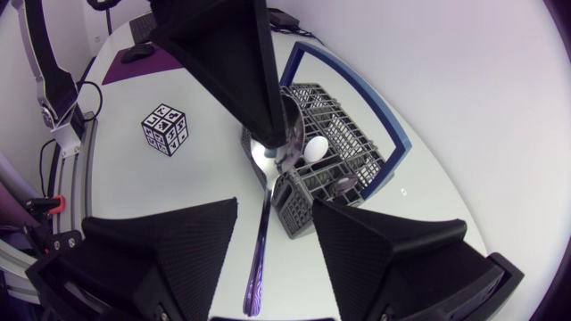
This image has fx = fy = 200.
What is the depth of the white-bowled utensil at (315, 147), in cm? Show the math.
Physical size: about 3.6 cm
Edges: (305, 160), (325, 137)
Size in pixels = sqrt((325 - 305)^2 + (160 - 137)^2) = 30 px
Depth = focal length * physical size / size in pixels = 200 * 3.6 / 30 = 24.0 cm
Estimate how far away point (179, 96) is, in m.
0.436
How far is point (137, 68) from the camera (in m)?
0.479
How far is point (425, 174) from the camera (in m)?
0.459
